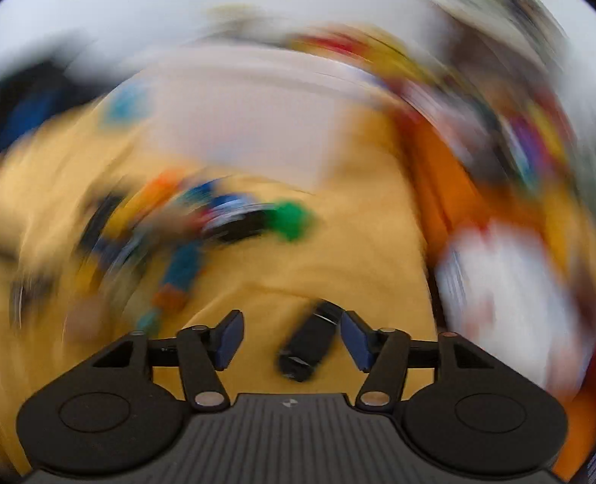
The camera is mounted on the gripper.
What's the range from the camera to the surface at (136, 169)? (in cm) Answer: ~28.4 cm
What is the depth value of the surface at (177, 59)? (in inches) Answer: ~8.3 in
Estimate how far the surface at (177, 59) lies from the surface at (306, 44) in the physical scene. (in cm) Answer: ~34.4 cm
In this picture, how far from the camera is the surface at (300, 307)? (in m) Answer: ~0.201 m
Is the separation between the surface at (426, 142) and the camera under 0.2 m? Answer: no
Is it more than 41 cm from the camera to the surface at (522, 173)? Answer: no
